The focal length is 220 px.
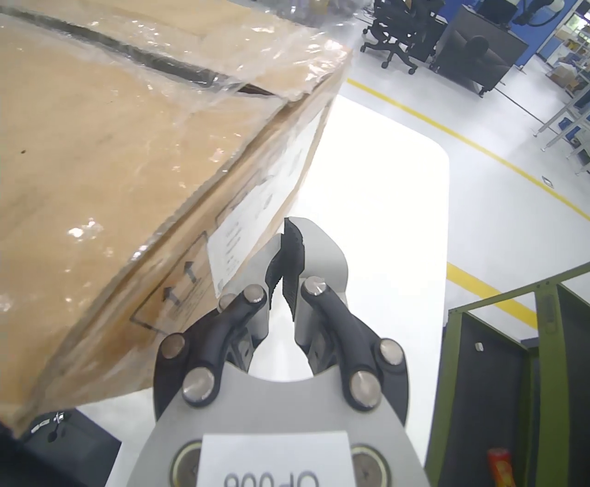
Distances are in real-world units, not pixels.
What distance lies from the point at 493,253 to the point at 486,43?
2.59m

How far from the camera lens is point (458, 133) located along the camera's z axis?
6.066 ft

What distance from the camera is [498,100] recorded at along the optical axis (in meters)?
2.58

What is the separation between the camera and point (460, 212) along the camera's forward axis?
133.3 cm

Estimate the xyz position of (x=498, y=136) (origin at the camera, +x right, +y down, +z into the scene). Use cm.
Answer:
(218.4, -105.0, 202.1)

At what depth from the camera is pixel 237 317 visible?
0.08 meters

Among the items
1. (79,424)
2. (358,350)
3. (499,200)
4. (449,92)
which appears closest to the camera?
(358,350)

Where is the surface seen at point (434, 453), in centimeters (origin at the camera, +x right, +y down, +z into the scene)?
(45.4, 63.1, 59.4)

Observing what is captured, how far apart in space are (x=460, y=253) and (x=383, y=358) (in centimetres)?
145.5

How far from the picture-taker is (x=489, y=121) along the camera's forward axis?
7.060 feet

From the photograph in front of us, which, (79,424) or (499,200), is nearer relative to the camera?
(79,424)

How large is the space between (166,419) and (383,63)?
305.6cm

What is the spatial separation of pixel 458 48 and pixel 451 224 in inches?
101.17

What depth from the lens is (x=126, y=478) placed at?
0.33 m

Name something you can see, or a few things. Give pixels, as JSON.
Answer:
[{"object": "box", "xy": [115, 162]}]

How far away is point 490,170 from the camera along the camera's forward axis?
1.66 m

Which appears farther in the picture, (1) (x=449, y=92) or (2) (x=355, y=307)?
(1) (x=449, y=92)

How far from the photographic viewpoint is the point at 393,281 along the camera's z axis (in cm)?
26.3
